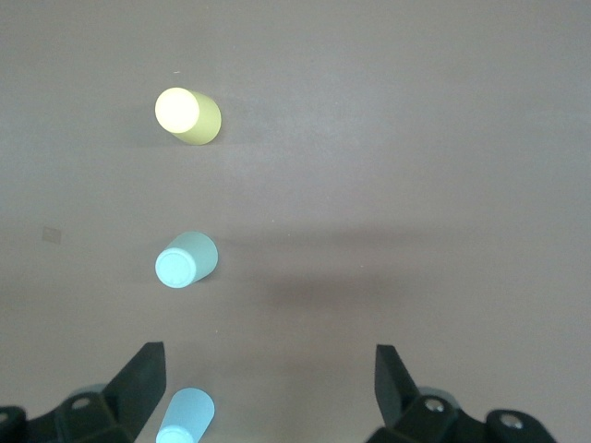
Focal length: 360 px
(1) how far left or right do the fingers have to go to be in line with the mint cup at pixel 187,260
In inches, please.
Solution: 5.3 in left
(2) In the direction the gripper is pointing, how far off is the mint cup at pixel 187,260, in inches?
Solution: about 12.4 in
